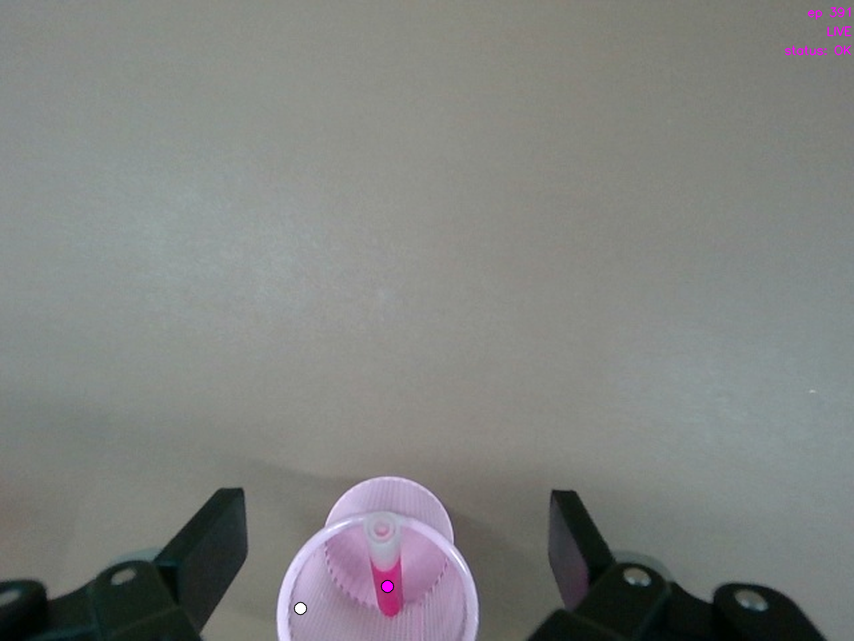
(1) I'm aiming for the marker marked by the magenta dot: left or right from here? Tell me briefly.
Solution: That's left.
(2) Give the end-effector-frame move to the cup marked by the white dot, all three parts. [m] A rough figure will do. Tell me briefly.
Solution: 0.05 m left, 0.08 m down and 0.08 m forward.
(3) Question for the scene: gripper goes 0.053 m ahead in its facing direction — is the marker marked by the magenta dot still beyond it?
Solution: Yep.
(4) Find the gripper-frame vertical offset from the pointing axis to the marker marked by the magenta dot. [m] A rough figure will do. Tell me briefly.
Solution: About 0.08 m down.
